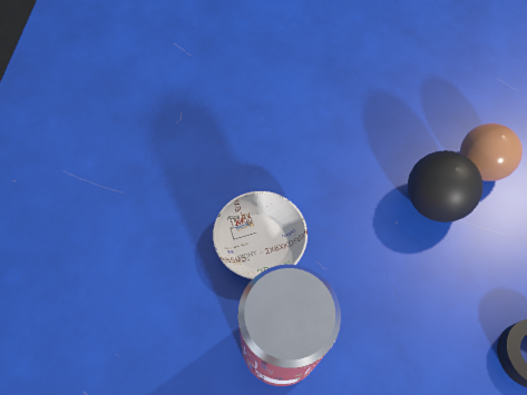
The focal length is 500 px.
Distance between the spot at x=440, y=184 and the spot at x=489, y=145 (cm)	7.3
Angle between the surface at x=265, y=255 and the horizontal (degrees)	0
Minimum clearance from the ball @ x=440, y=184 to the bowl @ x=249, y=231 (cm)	10.1
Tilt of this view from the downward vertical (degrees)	25
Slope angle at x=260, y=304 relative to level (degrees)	0
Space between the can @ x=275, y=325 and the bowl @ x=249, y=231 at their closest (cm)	1.9
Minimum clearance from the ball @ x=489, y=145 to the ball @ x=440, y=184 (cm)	0.6
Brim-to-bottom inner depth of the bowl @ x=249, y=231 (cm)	1.9
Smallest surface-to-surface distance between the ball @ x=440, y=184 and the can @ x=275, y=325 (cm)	13.7
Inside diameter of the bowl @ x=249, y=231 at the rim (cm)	8.0
